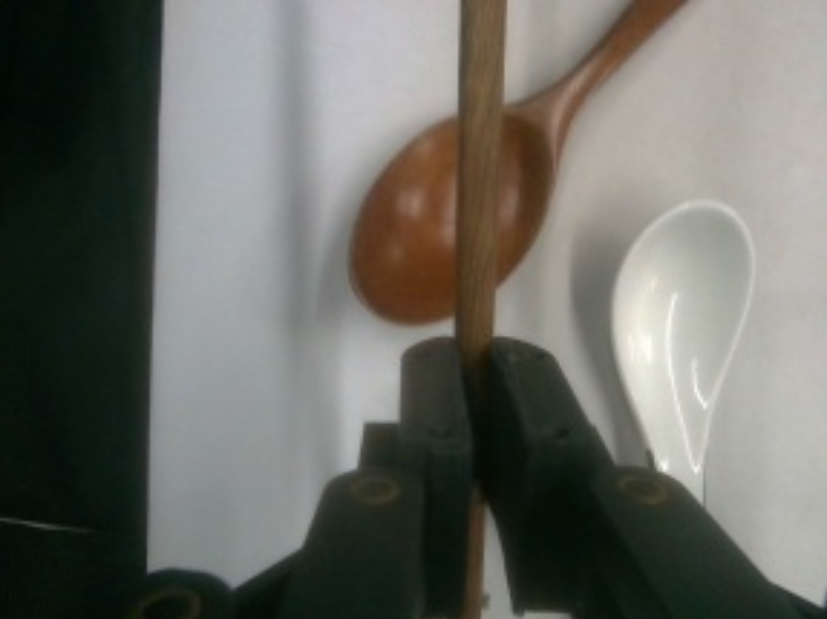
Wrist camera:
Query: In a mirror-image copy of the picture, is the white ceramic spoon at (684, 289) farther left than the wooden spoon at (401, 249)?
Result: yes
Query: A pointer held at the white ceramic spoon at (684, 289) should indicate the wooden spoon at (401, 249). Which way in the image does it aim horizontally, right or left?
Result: left
